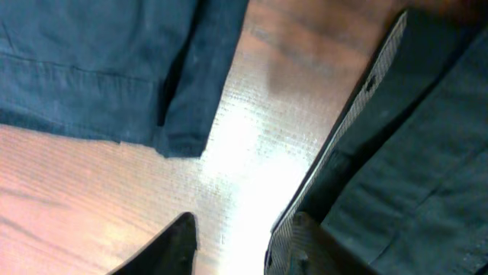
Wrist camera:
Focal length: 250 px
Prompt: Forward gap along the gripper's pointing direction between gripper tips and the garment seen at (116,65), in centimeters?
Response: Around 6.3 cm to go.

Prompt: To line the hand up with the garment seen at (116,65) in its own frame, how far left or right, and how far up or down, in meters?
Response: Move the gripper 0.068 m left and 0.049 m up.

